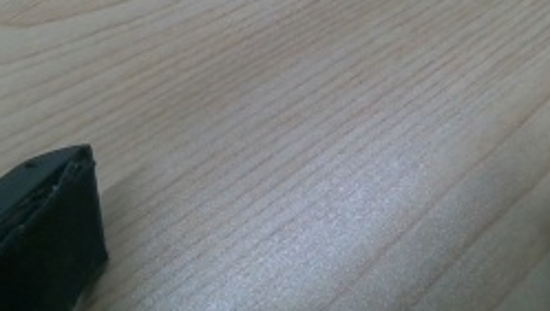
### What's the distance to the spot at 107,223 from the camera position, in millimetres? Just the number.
102

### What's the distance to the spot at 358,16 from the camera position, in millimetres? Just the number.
122

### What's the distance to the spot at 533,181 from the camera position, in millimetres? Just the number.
103

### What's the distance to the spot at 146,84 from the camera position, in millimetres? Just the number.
115

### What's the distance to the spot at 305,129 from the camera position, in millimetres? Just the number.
110

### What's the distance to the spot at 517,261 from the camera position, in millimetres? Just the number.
97

